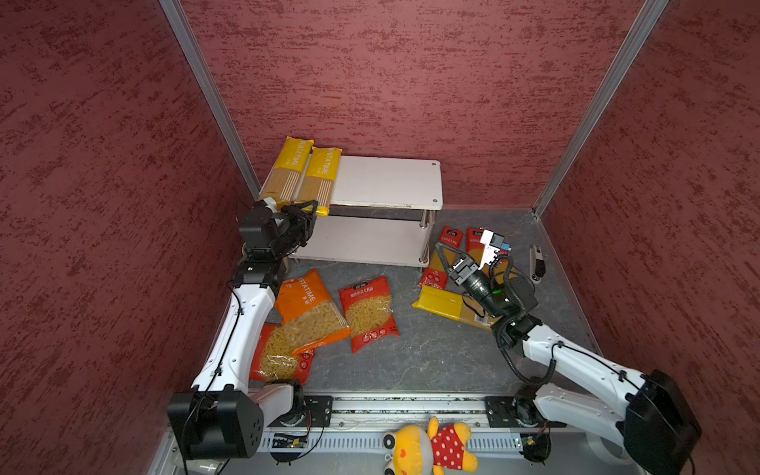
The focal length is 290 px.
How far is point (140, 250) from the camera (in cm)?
64.6
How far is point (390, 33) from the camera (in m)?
0.756
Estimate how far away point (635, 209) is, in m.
0.784
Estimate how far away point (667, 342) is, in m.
0.695
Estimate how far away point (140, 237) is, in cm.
64.7
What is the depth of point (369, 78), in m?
0.845
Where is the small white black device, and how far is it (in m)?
(537, 265), 1.024 m
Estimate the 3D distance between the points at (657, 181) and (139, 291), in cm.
126.5
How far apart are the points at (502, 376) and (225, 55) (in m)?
1.210
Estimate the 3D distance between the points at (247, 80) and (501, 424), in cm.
119.6
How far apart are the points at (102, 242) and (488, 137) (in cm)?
107.0
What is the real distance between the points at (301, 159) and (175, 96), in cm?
34.5
